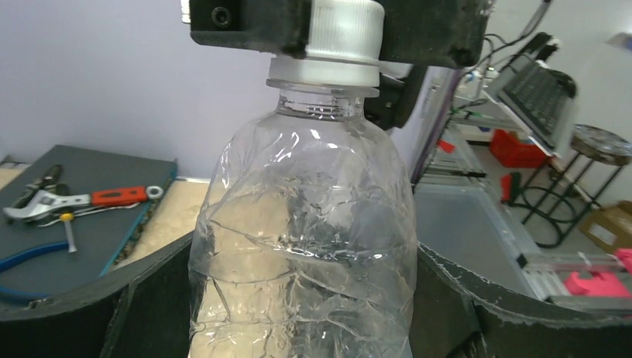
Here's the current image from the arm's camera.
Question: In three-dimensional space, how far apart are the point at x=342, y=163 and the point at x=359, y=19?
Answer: 3.7 cm.

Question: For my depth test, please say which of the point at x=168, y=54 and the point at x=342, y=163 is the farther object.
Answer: The point at x=168, y=54.

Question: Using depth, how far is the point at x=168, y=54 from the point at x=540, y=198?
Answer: 239.3 cm.

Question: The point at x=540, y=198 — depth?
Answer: 221.1 cm.

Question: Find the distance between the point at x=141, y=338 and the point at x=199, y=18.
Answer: 9.6 cm.

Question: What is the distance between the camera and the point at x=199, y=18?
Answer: 10.7 cm.

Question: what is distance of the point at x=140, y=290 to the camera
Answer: 8.7 cm.

